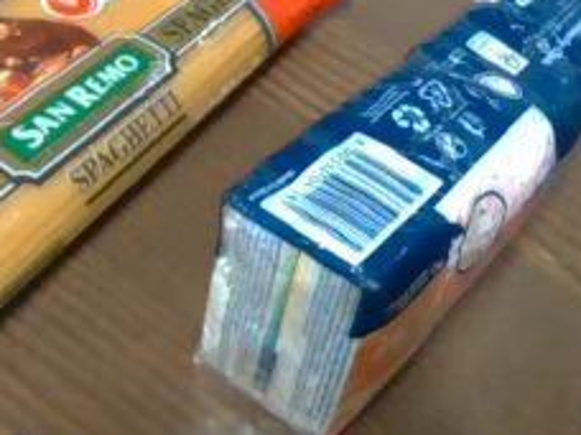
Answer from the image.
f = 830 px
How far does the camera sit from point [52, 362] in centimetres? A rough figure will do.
26 cm.
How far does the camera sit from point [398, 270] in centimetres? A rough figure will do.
21 cm.
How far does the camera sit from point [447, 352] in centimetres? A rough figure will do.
29 cm.
